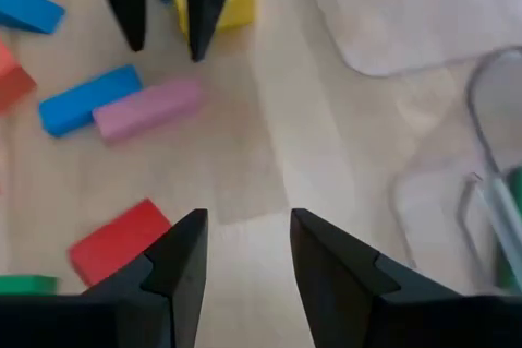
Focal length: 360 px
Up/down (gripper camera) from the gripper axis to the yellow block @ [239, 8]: Up.
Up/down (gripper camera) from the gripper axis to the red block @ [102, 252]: Down.
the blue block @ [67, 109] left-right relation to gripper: Left.
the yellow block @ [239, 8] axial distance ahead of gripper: 0.199 m.
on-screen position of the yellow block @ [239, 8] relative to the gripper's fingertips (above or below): Above.
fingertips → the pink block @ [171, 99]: 0.159 m.
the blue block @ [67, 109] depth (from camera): 0.252 m.
